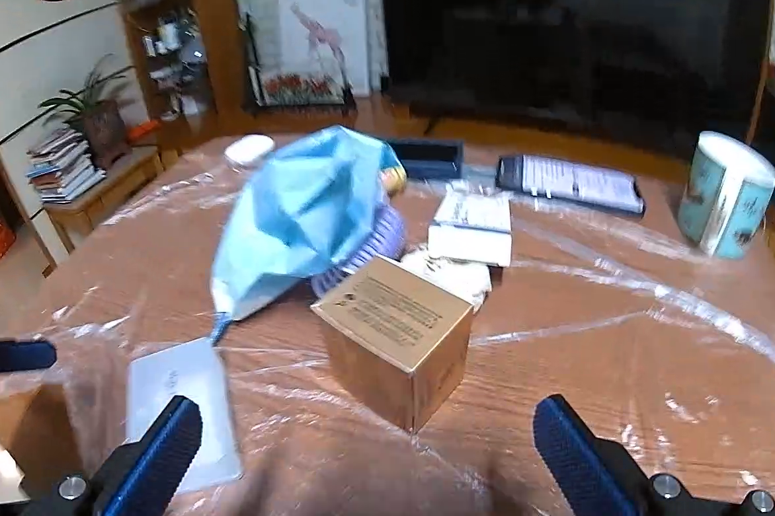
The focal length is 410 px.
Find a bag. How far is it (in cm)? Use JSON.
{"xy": [300, 215], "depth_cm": 19.0}
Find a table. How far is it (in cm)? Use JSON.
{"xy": [621, 341], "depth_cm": 21.5}
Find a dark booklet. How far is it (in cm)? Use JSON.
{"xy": [572, 182], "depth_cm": 33.8}
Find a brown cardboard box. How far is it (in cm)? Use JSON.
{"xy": [401, 343], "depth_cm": 16.4}
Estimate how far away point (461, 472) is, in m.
0.175
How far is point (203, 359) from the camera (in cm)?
20.8
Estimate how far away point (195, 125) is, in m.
1.619
